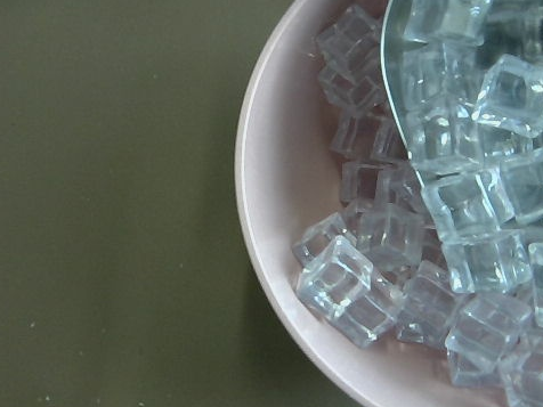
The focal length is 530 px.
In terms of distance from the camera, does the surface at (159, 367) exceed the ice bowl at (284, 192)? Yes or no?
Yes.
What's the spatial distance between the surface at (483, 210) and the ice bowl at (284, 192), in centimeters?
Roughly 8 cm.
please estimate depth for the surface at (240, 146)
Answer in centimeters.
Roughly 19 cm.
